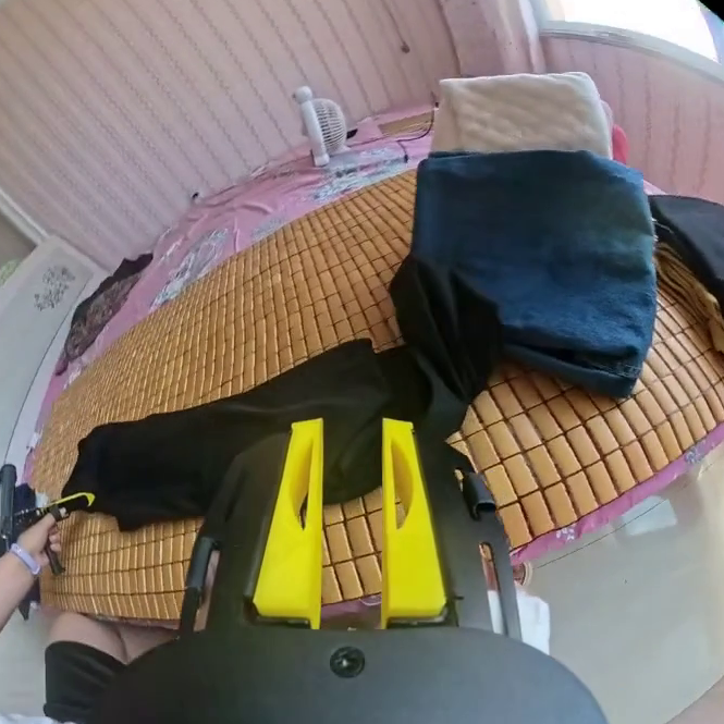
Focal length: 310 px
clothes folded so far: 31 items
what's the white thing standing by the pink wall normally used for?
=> blowing air to cool people
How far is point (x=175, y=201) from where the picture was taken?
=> approx. 152.6 centimetres
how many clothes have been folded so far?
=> 31 items of clothing have been folded so far.
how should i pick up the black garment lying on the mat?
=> pinch the fabric and lift it gently
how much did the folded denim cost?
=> can't tell from the photo
